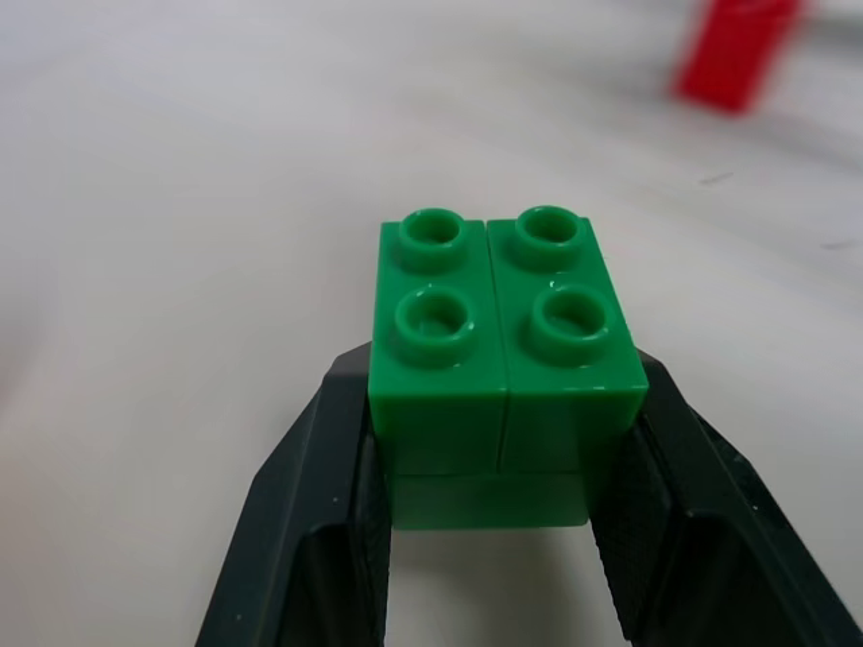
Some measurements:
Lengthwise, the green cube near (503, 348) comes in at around 0.050 metres.
